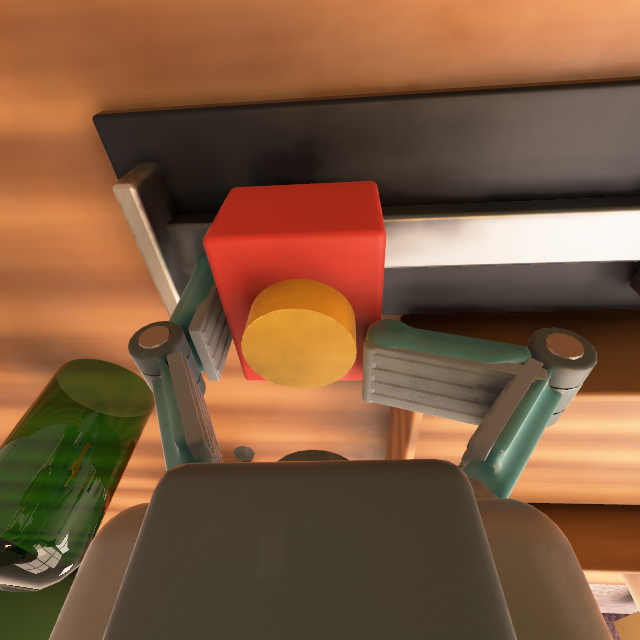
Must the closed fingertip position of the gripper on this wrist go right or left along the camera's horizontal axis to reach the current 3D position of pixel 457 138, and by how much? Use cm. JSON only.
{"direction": "right", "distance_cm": 4.2}

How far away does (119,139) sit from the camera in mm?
124

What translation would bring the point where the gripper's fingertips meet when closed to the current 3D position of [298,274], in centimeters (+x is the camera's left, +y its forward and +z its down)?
(0.8, -4.2, 0.1)

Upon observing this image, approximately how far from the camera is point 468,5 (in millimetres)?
104

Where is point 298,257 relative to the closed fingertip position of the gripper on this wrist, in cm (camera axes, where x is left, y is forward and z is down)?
(0.8, -4.5, -0.3)

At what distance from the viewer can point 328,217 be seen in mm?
92

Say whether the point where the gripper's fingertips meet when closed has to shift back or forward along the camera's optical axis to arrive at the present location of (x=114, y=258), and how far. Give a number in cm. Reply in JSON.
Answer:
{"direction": "forward", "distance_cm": 3.0}

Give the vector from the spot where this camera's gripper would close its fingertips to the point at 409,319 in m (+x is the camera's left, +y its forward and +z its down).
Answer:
(-0.040, 0.040, 0.013)

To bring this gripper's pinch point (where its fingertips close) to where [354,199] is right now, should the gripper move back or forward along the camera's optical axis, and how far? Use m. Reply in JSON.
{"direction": "back", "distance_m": 0.036}

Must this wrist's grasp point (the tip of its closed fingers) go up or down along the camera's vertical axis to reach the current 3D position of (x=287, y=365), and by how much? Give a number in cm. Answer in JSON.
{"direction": "down", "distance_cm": 2.5}

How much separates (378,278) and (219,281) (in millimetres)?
42

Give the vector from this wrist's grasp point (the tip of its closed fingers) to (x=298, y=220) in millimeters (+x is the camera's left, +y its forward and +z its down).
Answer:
(8, -44, -12)

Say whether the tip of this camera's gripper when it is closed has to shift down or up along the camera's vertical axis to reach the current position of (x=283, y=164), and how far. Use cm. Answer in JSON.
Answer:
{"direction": "up", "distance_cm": 4.1}

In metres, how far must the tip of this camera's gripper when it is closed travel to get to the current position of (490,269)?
0.071

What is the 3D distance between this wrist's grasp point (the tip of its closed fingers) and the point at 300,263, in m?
0.045

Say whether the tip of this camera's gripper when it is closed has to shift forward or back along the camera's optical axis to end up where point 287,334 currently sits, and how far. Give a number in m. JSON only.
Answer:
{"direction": "back", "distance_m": 0.044}

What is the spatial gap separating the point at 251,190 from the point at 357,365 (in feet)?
0.205

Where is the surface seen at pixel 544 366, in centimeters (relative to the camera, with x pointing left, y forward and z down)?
(-5.4, 8.9, 1.1)

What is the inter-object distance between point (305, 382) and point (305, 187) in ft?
0.187

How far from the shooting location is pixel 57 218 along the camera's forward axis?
0.154m
